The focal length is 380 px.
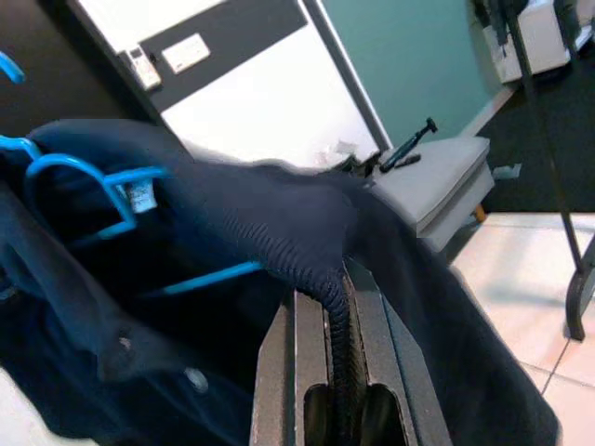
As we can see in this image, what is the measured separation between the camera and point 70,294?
14.8 cm

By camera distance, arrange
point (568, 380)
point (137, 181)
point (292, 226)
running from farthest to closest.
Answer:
point (568, 380) → point (137, 181) → point (292, 226)

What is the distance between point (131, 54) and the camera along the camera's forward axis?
3.930ft

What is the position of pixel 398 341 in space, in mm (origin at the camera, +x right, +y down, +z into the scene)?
(20, 25, 75)

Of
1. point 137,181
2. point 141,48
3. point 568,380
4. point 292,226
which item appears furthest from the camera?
point 141,48

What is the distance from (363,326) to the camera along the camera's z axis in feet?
0.248

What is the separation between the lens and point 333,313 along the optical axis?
0.078m

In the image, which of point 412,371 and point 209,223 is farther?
point 209,223

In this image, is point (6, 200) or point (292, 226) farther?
point (6, 200)

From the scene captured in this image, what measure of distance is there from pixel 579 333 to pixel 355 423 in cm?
112.4

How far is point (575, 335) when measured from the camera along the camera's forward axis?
3.056 feet

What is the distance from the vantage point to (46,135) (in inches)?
6.00

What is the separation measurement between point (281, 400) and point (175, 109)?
133.4 centimetres

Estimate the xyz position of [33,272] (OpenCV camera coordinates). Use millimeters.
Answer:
(-106, 22, 149)

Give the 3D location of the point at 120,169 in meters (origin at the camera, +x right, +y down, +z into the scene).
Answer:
(-0.070, -0.019, 0.147)

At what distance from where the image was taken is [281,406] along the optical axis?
6.3 cm

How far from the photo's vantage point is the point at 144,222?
15.7cm

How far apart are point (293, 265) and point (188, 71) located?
1.369 meters

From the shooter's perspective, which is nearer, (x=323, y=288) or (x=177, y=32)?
(x=323, y=288)

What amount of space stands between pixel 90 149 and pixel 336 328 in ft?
0.403

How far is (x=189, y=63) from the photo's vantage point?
129.5cm

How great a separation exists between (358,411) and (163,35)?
4.661 feet

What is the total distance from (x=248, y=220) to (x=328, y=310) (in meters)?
0.030
